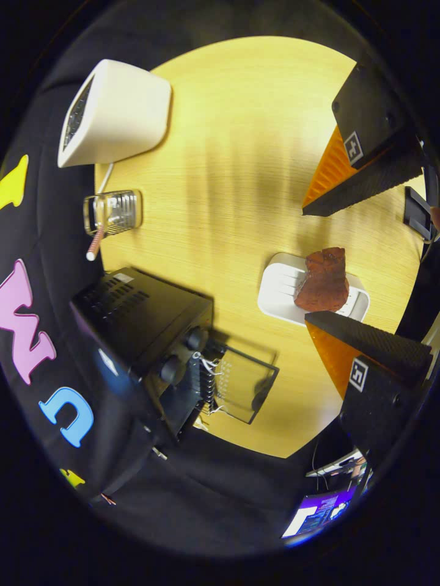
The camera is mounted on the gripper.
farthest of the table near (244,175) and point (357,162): The table near (244,175)
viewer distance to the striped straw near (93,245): 9.4 inches
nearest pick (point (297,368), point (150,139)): Point (150,139)
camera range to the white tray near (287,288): 9.7 inches
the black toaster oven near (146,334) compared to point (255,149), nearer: Point (255,149)
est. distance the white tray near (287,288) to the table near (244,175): 6.3 inches
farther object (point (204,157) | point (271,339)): Point (271,339)
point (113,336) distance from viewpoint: 8.9 inches
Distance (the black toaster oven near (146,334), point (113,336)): 2.2 inches
